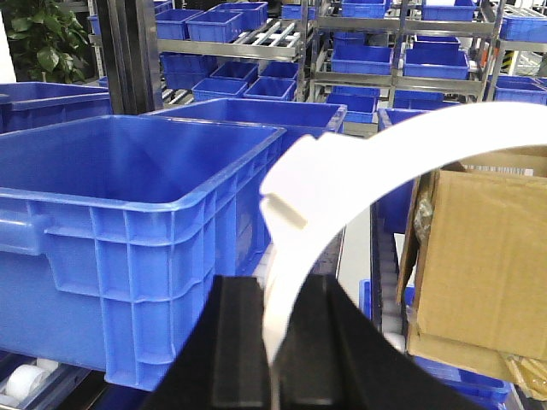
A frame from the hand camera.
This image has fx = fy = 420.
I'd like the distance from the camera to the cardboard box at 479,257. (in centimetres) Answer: about 36.2 cm
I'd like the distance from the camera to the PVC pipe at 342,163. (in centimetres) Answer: about 10.0 cm
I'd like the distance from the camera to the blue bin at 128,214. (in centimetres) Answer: about 30.1 cm
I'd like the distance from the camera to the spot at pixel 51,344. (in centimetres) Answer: about 36.8 cm
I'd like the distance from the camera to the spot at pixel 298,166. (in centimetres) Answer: about 10.2 cm
